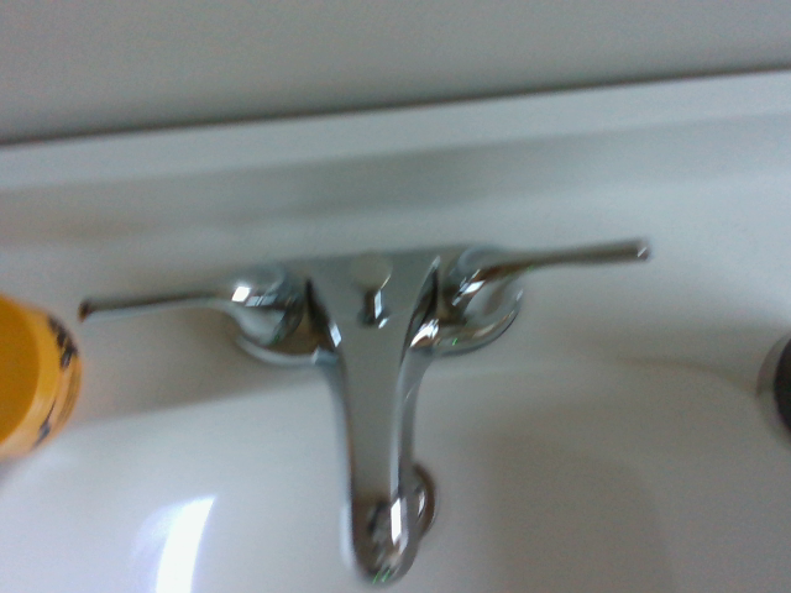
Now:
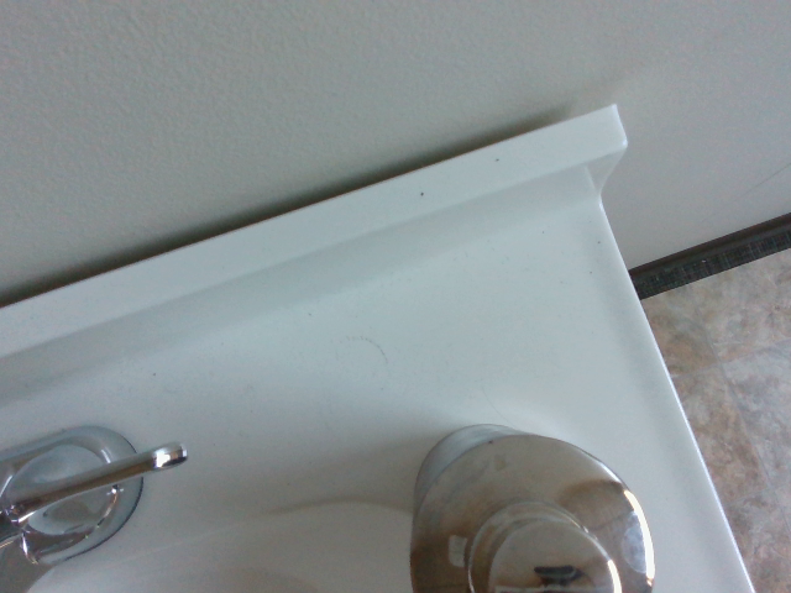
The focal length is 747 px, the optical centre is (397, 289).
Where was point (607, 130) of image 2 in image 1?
out of view
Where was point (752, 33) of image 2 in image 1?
out of view
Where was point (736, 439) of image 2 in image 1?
out of view
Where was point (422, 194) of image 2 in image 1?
out of view
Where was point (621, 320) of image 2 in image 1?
out of view
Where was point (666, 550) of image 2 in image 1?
out of view
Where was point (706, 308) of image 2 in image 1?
out of view
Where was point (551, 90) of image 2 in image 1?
out of view
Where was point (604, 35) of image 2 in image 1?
out of view
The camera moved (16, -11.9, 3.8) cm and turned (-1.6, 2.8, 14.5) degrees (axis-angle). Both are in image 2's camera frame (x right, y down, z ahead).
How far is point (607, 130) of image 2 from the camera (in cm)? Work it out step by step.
Same point in image 1: out of view, so can't triangulate
Estimated depth ≈ 28.7 cm
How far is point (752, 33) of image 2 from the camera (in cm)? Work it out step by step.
Same point in image 1: out of view, so can't triangulate
Estimated depth ≈ 29.0 cm
